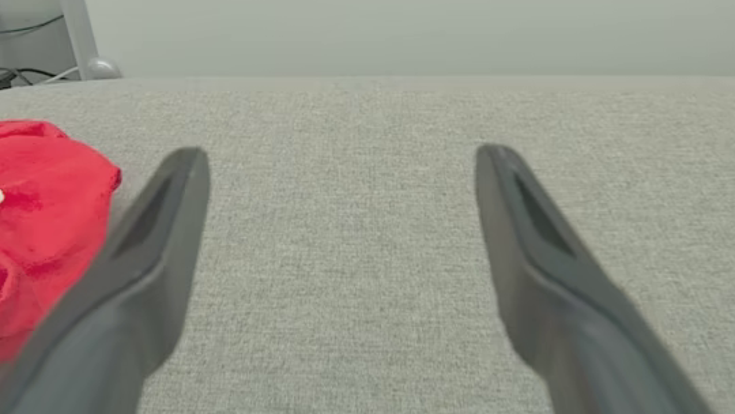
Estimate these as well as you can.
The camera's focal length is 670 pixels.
<question>Need depth of the spot at x=222, y=48 from the camera. Give it in mm.</question>
<answer>Its depth is about 712 mm.</answer>
<question>Depth reading at the spot at x=595, y=0? Give it in mm.</question>
<answer>Depth: 654 mm.</answer>
<question>Determine the distance from the spot at x=372, y=283 to the spot at x=193, y=371. Give it in mm.</question>
<answer>About 84 mm.</answer>
<question>Camera distance of the spot at x=569, y=268? Give it in mm.</question>
<answer>Looks like 85 mm.</answer>
<question>How far from the camera would you say the spot at x=192, y=388 is? Give it in mm.</question>
<answer>About 262 mm.</answer>
<question>Depth to the spot at x=27, y=172, please. Give it in mm.</question>
<answer>That's 314 mm.</answer>
<question>Give me the range from the camera to the spot at x=372, y=283. Give it in mm.</question>
<answer>It's 301 mm away.</answer>
